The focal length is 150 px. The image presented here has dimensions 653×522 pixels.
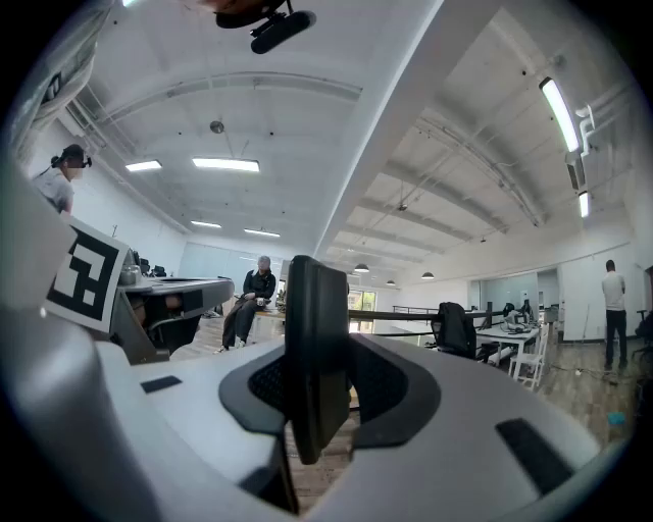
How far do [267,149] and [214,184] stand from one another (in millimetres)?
2479

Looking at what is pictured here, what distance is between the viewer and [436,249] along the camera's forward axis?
20.410 feet

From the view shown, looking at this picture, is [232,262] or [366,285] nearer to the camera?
[232,262]

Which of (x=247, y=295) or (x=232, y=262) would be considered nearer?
(x=247, y=295)

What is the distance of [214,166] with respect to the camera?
6.544 feet

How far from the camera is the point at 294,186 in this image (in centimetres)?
380.7

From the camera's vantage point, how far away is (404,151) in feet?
7.657

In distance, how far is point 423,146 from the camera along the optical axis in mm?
2103

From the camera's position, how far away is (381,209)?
13.909 feet

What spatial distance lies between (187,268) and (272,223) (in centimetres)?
411.1

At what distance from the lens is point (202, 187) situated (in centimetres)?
388.4

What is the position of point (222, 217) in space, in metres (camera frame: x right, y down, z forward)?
(-4.668, -1.818, 5.820)

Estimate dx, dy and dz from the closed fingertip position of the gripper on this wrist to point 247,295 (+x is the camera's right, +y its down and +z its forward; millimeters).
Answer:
(-1240, 491, 2029)

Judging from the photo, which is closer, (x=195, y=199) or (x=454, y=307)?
(x=454, y=307)

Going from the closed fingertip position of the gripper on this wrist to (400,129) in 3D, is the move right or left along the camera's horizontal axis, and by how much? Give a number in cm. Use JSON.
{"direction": "right", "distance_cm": 46.0}

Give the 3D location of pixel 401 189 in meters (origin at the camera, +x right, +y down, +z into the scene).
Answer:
(1.716, -1.685, 3.317)

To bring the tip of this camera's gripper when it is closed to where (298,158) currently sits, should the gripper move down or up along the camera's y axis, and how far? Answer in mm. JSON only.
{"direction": "up", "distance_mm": 2206}

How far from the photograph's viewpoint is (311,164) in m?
3.057

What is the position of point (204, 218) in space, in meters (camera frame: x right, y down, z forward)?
(-5.517, -1.789, 5.573)

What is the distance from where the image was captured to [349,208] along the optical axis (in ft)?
5.866

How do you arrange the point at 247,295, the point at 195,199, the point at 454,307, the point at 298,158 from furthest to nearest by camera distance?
1. the point at 195,199
2. the point at 298,158
3. the point at 247,295
4. the point at 454,307

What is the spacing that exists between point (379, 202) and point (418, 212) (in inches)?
52.32

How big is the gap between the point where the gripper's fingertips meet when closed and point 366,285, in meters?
8.229

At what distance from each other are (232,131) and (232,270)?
491.9 cm

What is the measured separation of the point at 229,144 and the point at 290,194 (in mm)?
2082

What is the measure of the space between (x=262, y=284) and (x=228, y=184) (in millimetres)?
3565

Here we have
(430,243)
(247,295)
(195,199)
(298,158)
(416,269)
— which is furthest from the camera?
(416,269)
